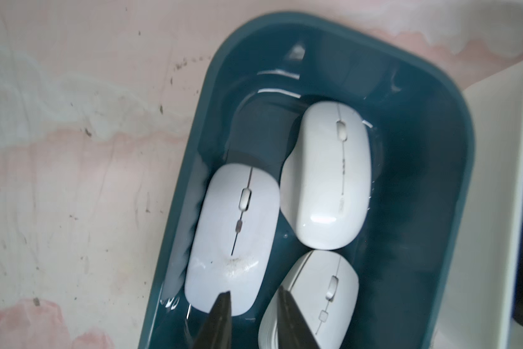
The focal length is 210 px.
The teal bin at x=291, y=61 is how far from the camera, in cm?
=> 14.4 cm
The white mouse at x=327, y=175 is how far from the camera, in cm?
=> 15.3 cm
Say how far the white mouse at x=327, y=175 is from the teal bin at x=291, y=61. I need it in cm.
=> 7.8 cm
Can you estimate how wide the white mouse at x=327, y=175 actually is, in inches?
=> 2.7 in
